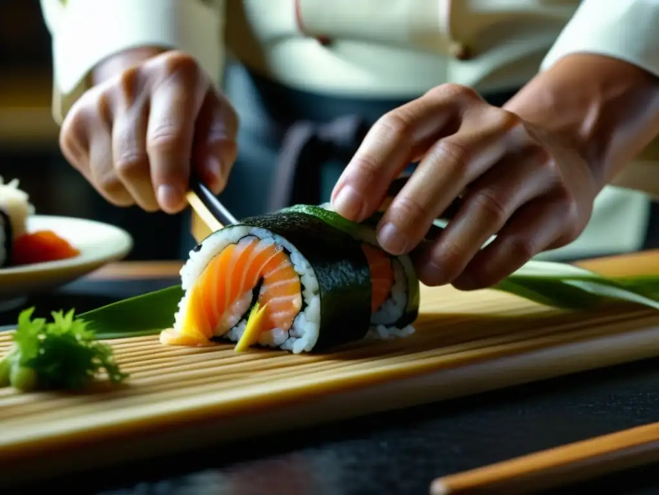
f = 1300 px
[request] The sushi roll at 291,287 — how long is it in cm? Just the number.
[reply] 11.0
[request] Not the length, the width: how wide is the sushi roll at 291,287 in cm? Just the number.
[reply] 6.8
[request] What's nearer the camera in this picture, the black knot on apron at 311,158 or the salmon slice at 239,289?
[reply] salmon slice
